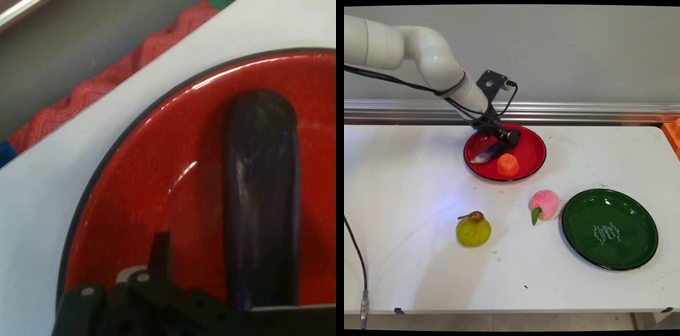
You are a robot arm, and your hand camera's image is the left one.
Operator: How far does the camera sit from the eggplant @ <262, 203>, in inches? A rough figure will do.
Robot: Depth: 8 in.
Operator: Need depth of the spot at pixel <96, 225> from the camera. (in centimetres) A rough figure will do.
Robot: That's 21 cm.
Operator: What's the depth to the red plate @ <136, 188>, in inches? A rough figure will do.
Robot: The camera is 9 in from the red plate @ <136, 188>.
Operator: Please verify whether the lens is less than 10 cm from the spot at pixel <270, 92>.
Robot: no
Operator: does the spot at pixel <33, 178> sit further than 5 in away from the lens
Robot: yes
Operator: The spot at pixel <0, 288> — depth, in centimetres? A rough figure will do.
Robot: Maybe 23 cm.
